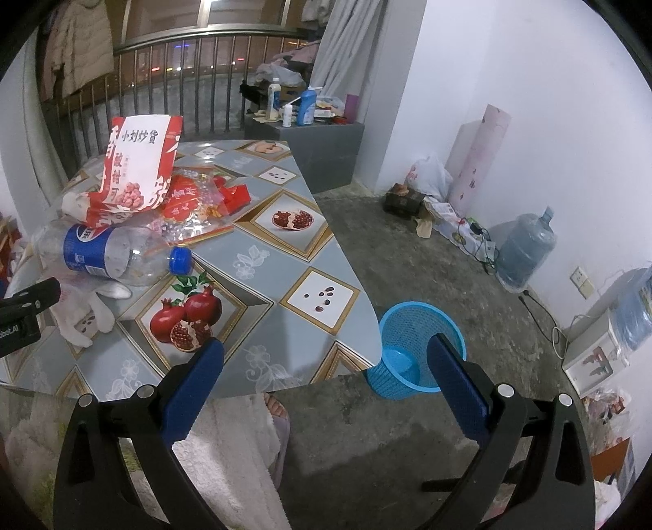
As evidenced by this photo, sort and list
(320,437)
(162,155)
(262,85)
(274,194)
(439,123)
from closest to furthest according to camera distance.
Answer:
(162,155) < (274,194) < (320,437) < (439,123) < (262,85)

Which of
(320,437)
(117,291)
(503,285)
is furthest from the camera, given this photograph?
(503,285)

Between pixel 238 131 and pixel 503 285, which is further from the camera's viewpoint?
pixel 238 131

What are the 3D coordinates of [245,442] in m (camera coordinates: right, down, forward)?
(-0.084, 0.188, 0.215)

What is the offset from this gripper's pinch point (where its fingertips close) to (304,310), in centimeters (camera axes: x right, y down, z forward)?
(-2.1, 0.6, 12.7)

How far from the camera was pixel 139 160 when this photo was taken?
25.0 centimetres

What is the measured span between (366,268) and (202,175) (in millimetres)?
795

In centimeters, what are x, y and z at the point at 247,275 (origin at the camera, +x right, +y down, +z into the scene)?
(-8.7, 0.7, 28.0)

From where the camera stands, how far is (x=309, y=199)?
422 mm

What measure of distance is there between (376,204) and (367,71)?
85.6cm

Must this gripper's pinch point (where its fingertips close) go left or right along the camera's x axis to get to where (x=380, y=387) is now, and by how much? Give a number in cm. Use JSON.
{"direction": "right", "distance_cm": 15.0}

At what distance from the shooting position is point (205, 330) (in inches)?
8.68

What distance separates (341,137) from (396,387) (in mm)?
1153

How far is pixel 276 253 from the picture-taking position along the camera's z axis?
12.27 inches

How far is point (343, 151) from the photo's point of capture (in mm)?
1247

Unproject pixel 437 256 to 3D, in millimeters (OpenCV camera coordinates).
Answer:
(565, -65, 1153)

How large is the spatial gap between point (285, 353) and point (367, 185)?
1.41 metres

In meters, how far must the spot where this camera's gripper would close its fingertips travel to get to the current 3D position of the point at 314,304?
0.14

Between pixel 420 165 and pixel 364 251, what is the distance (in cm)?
75.0

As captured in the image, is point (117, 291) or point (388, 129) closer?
point (117, 291)

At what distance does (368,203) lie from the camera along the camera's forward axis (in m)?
1.38

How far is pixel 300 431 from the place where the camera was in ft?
1.85

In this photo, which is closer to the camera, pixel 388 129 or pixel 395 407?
pixel 395 407

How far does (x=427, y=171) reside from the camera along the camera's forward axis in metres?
1.35

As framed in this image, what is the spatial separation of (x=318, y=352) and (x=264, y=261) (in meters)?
0.13

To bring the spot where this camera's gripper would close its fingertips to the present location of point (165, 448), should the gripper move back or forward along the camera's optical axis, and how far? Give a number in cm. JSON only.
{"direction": "back", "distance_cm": 8.8}

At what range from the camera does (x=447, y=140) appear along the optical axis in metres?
1.34
